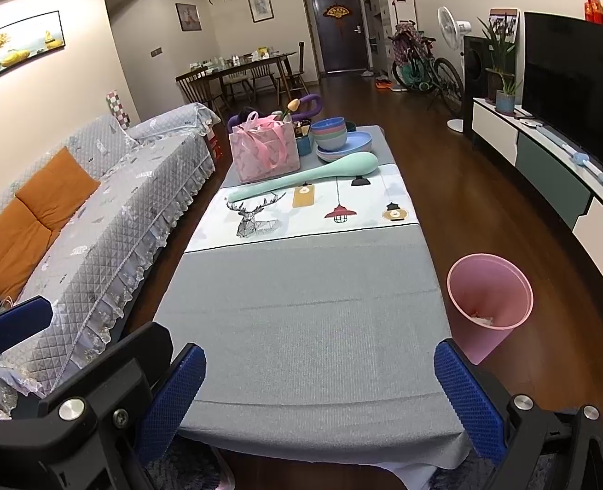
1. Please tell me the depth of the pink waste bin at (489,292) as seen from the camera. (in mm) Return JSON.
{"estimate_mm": 706}
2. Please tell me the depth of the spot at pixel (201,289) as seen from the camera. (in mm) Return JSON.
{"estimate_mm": 596}
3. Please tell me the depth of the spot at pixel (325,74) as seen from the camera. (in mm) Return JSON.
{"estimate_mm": 5205}
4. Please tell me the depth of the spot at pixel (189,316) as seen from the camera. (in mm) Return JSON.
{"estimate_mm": 543}
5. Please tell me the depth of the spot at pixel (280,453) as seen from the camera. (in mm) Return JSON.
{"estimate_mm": 340}
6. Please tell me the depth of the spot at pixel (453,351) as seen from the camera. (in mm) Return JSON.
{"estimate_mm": 95}
